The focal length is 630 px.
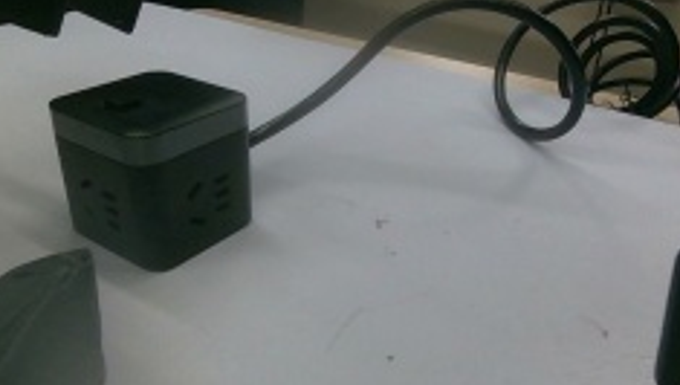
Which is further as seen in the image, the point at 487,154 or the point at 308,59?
the point at 308,59

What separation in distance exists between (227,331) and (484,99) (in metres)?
0.28

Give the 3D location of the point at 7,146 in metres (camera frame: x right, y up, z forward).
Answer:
(-0.180, 0.025, 0.336)

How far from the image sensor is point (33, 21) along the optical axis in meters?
0.19

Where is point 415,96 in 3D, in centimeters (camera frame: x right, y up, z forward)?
(5.0, 6.3, 42.8)

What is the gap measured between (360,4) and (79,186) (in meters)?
1.54

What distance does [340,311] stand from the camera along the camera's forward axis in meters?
0.22

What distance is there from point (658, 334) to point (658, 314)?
1.2 centimetres

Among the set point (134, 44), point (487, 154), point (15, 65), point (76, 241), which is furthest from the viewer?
point (134, 44)

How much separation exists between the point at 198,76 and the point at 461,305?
0.29m

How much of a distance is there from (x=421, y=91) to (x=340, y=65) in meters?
0.08

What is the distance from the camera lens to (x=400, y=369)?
19.7 cm

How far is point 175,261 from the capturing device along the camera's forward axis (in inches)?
9.43

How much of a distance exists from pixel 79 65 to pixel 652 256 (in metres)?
0.40

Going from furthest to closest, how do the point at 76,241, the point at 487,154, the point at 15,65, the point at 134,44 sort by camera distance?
1. the point at 134,44
2. the point at 15,65
3. the point at 487,154
4. the point at 76,241

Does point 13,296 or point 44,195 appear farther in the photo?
point 44,195

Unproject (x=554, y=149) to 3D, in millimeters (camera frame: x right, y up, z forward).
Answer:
(119, 24, 357)

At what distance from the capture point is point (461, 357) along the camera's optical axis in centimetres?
20.3

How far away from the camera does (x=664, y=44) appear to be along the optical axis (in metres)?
0.42

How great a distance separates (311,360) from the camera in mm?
199

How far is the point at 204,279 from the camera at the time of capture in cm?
23.6

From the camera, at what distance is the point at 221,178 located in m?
0.25

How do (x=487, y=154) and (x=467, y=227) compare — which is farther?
(x=487, y=154)
